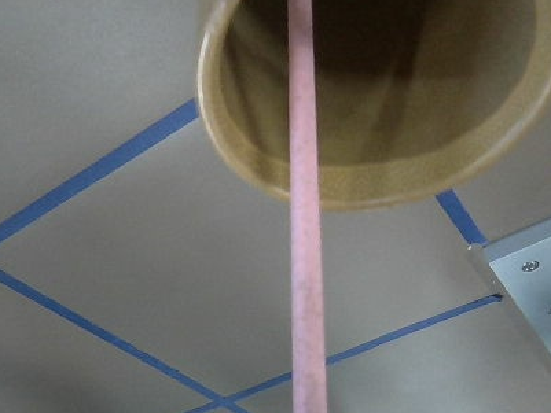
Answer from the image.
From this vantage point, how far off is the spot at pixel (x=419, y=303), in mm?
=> About 436 mm.
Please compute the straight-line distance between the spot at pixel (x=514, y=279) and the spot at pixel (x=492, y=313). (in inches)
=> About 2.1 in.
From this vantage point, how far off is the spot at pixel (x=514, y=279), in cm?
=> About 40.6 cm.
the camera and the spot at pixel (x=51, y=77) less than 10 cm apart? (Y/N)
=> N.
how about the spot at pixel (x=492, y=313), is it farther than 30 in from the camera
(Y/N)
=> N.
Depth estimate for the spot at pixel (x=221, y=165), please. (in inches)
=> About 13.0 in.
